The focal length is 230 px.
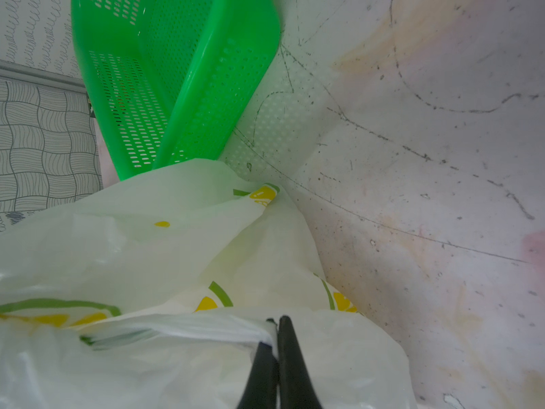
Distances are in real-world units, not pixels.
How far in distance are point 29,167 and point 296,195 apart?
74.2cm

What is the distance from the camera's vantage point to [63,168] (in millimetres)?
637

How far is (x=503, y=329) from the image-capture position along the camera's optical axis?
0.465 ft

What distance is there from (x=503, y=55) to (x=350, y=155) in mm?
102

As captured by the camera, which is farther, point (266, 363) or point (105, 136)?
point (105, 136)

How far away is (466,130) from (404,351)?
0.514ft

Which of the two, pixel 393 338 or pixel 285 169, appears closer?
pixel 393 338

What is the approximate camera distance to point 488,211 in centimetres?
14.1

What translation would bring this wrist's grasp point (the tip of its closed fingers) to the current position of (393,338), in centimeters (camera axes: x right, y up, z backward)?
(9.6, -5.1, -8.8)

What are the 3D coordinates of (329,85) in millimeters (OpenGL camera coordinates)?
(50, 98, -199)

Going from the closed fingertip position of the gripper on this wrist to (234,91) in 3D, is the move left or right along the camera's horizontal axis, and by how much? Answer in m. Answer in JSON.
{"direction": "left", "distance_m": 0.039}

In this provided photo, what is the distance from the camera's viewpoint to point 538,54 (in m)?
0.122

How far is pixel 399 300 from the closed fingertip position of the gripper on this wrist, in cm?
13.0

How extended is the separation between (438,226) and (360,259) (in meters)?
0.062

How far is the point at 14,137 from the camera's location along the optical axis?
57.6 cm

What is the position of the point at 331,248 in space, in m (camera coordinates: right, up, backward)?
(0.055, -0.037, -0.211)

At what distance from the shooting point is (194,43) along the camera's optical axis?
315 mm

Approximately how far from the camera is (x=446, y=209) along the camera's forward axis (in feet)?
0.507

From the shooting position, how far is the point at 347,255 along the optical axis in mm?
203

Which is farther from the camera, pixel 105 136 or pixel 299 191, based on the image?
pixel 105 136

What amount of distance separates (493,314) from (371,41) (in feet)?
0.641

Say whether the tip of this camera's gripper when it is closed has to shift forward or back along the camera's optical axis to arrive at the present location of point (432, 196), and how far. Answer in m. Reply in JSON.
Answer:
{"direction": "forward", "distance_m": 0.063}

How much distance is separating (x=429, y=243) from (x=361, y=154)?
0.259 feet

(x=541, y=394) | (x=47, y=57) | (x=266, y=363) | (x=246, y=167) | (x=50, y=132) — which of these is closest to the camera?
(x=266, y=363)

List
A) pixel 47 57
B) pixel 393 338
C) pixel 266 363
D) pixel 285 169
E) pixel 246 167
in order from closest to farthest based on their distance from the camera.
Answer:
pixel 266 363 < pixel 393 338 < pixel 285 169 < pixel 246 167 < pixel 47 57

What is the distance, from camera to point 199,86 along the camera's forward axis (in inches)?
6.85

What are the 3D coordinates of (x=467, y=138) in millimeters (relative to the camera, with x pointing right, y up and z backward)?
(125, 39, -144)
